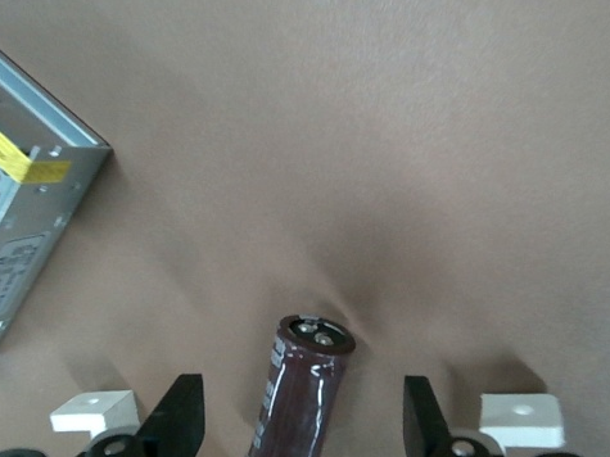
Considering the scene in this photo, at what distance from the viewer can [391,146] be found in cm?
17.6

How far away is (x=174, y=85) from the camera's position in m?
0.20

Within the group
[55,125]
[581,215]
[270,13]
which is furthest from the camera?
[55,125]

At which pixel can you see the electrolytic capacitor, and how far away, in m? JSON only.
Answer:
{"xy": [297, 406], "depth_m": 0.167}

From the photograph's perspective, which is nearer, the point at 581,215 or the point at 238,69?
the point at 581,215

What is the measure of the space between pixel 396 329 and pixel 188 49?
0.13 m

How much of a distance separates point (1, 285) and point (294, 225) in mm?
128

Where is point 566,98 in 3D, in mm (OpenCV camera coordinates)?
(85, -42, 156)

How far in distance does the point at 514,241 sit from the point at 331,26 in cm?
9.9

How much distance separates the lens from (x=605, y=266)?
16.0cm

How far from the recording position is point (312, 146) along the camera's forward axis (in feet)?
0.60

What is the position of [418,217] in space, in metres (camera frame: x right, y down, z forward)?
(0.041, -0.004, 0.176)

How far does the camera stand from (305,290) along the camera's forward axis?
194 millimetres

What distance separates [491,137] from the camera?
0.17 meters

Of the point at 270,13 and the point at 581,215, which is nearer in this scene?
the point at 581,215

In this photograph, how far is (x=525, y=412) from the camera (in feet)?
0.53

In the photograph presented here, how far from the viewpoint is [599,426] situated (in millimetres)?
167

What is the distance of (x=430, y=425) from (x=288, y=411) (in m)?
0.06
